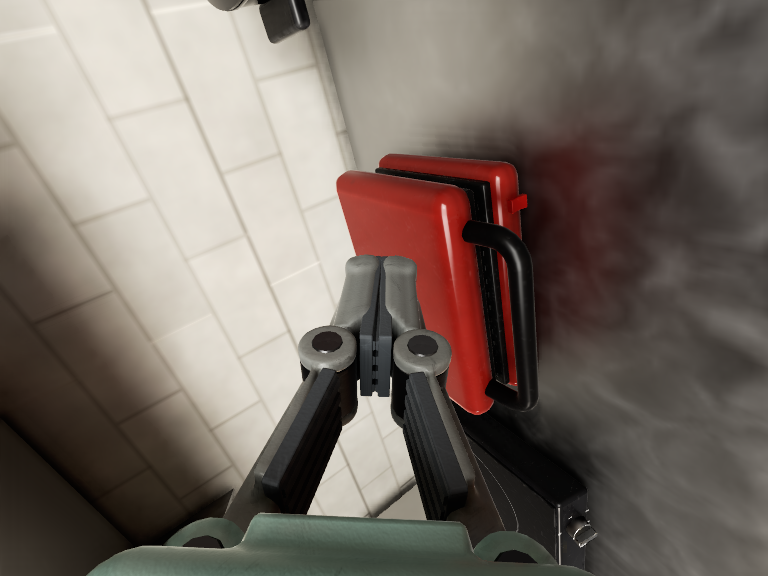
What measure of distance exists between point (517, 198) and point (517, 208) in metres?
0.010

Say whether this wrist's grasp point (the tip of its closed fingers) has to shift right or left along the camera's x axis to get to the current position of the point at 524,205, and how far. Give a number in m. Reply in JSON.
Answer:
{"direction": "right", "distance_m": 0.143}

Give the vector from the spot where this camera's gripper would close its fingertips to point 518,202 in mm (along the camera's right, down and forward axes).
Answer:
(136, -92, 260)

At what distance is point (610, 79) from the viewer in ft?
0.993

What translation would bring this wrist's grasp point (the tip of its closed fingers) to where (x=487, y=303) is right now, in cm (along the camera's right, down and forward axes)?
(12.4, 1.2, 33.1)

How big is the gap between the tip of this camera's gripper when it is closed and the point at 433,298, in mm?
306

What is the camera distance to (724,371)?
332mm

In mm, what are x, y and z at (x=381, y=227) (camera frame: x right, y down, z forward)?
(-3, -71, 462)

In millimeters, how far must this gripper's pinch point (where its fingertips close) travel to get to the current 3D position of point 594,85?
296

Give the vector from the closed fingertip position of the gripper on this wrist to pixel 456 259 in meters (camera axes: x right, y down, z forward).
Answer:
(0.072, -0.034, 0.248)

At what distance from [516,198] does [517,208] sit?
0.011m

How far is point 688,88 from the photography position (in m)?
0.266

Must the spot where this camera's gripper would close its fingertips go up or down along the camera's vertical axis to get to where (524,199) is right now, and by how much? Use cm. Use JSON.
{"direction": "up", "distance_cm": 9.5}

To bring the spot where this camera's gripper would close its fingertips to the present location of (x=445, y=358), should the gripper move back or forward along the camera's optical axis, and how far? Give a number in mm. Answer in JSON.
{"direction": "back", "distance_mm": 39}

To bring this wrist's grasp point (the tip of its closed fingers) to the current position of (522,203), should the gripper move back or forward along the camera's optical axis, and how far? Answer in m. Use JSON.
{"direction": "forward", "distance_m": 0.261}

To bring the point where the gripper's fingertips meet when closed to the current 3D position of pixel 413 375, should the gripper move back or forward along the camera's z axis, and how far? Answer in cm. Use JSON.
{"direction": "back", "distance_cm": 4.3}

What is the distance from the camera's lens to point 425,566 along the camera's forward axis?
0.165 feet

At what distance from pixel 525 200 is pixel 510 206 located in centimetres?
1.8

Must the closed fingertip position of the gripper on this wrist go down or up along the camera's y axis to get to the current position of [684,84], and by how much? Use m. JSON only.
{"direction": "up", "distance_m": 0.143}

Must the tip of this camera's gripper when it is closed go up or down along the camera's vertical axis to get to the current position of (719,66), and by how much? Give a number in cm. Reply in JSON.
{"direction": "up", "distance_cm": 14.5}
